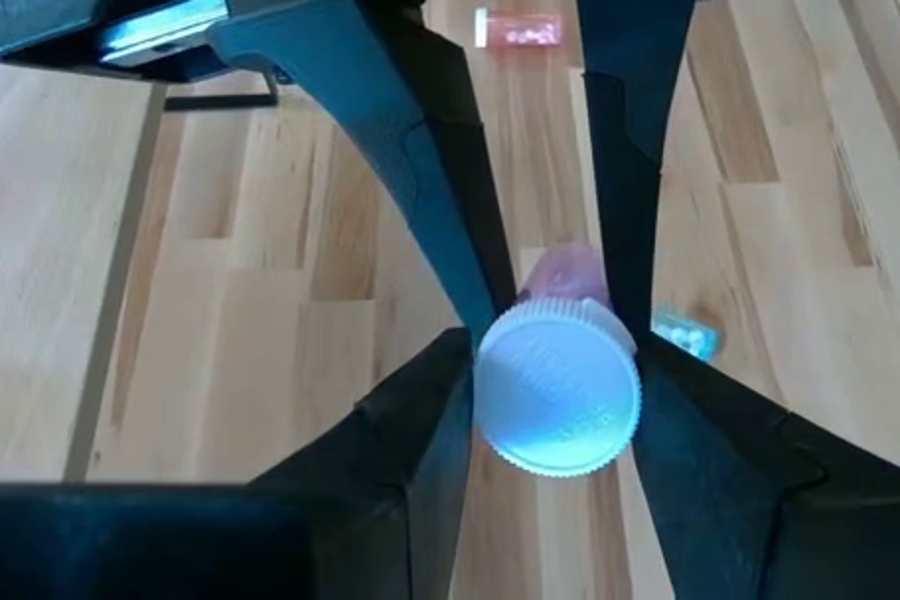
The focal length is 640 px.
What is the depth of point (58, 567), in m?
0.035
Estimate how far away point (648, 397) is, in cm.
9.3
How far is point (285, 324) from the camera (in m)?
0.372
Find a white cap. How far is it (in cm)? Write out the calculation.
Position in the image: (557, 372)
Endpoints: (557, 299), (557, 476)
Apparent span = 476 - 299 = 177 px
Physical span: about 2.7 cm
Depth = focal length * physical span / apparent span = 640 * 2.7 / 177 = 9.8 cm
